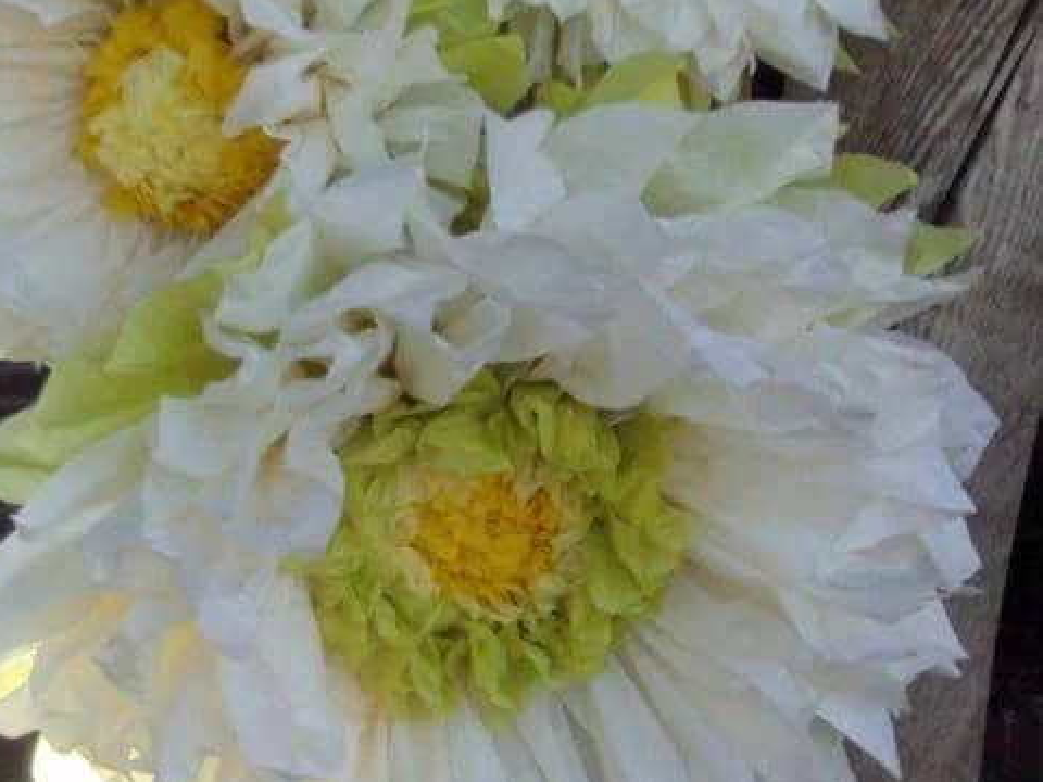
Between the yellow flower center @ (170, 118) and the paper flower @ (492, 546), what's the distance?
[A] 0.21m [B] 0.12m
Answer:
[A]
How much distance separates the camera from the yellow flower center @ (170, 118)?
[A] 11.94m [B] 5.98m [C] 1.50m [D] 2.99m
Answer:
[C]
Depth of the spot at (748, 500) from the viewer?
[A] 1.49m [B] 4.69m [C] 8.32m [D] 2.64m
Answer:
[A]
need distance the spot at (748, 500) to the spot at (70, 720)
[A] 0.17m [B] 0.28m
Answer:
[B]
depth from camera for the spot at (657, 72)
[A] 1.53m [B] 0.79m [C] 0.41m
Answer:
[A]
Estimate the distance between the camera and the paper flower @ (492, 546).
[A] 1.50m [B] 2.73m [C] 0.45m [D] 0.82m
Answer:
[A]
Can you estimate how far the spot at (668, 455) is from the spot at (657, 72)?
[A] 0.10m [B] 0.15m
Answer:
[B]
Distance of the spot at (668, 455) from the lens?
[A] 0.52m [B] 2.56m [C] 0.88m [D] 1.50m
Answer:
[D]
